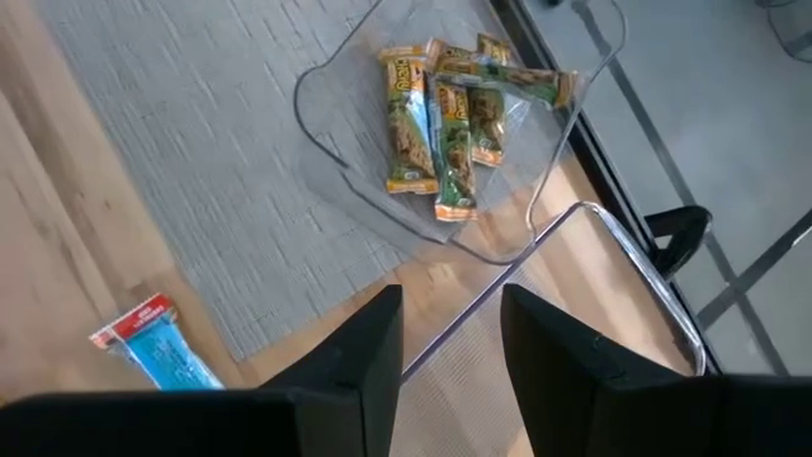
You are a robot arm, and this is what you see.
Is it an upward or downward move in the gripper's image to point at the light blue bar at column 160, row 343?
down

Say whether the arm needs to shift left or right to align with the light blue bar at column 160, row 343.
left

If the hand keeps moving straight where it points, how far until the fingertips are level with the light blue bar at column 160, row 343?
11.3 cm

